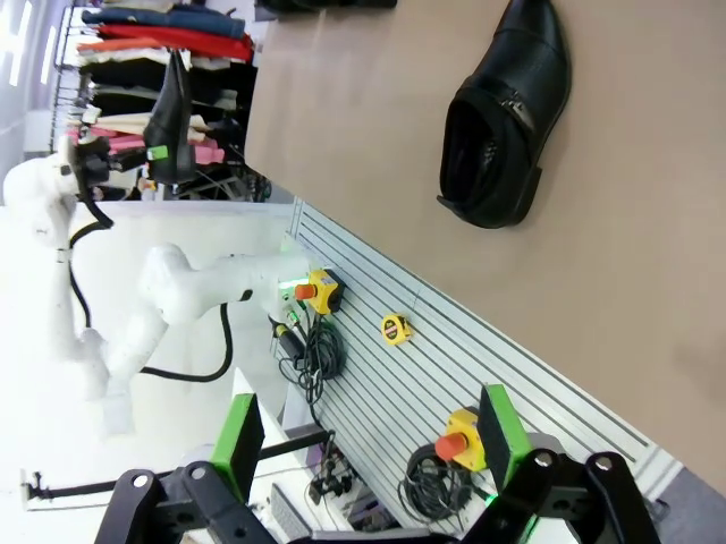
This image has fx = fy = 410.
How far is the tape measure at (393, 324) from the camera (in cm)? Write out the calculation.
Real span ≈ 5.6 cm
Opposite edges: (390, 315), (401, 343)
Apparent span = √((401 − 390)² + (343 − 315)²) = 30 px
Distance = focal length × real span / apparent span = 410 × 5.6 / 30 = 76.5 cm
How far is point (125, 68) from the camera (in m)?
1.358
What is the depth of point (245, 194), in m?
3.356
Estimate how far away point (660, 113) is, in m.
0.281
